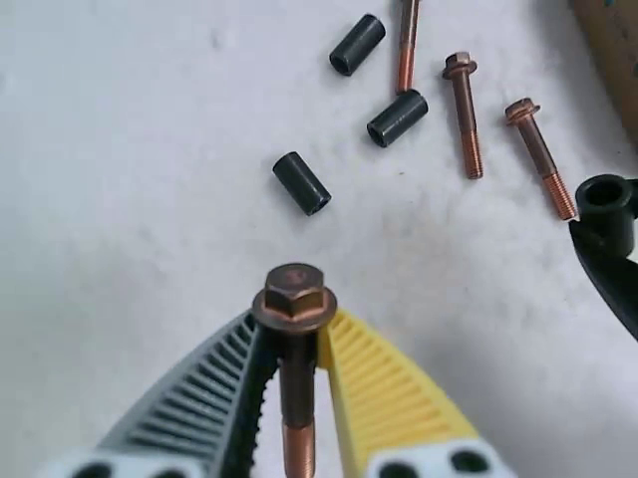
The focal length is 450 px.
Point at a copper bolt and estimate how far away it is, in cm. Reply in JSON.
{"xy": [519, 114], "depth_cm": 26.0}
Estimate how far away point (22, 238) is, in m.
0.26
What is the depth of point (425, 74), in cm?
28.1
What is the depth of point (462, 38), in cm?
28.5
